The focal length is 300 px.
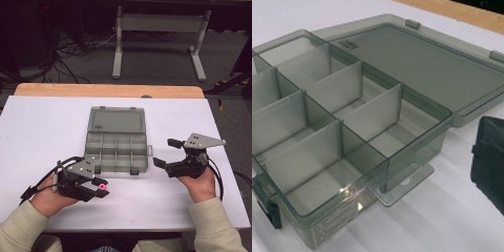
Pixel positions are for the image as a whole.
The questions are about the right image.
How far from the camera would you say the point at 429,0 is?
52.0cm

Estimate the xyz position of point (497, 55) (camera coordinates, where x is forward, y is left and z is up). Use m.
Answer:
(0.353, -0.130, 0.079)

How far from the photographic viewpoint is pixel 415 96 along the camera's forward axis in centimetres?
23.6

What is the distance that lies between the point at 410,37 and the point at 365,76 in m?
0.143

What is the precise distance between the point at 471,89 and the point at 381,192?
17.5cm

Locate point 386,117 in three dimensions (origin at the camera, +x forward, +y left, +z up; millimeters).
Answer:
(253, -7, 8)

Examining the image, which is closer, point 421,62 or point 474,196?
point 474,196

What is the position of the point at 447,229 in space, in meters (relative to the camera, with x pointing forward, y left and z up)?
(0.202, -0.043, -0.066)

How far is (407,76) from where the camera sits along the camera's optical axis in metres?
0.327

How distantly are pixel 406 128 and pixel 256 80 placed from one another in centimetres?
13.9

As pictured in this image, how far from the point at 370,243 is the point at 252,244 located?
76mm

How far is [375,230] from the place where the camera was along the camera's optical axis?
198 mm

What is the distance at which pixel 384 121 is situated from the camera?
9.99 inches

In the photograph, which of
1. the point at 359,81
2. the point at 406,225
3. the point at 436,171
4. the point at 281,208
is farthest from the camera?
the point at 359,81

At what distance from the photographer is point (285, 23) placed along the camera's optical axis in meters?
0.422

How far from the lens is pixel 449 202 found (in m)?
0.217

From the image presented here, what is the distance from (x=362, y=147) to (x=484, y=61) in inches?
8.33

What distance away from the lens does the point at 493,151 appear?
91 millimetres

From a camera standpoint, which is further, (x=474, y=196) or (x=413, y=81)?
(x=413, y=81)

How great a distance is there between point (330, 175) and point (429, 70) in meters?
0.173

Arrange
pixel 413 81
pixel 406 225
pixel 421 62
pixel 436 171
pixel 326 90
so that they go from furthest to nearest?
pixel 421 62, pixel 413 81, pixel 326 90, pixel 436 171, pixel 406 225

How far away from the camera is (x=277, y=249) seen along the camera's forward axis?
7.23 inches

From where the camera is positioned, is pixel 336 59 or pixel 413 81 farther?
pixel 413 81
